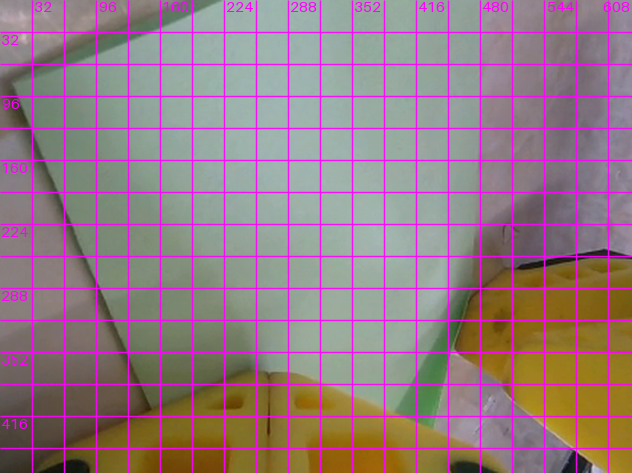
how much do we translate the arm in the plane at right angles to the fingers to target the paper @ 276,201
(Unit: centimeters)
0.1 centimetres to the right, then 3.2 centimetres up
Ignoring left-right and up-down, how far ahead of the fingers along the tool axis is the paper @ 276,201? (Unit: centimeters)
roughly 0.8 centimetres
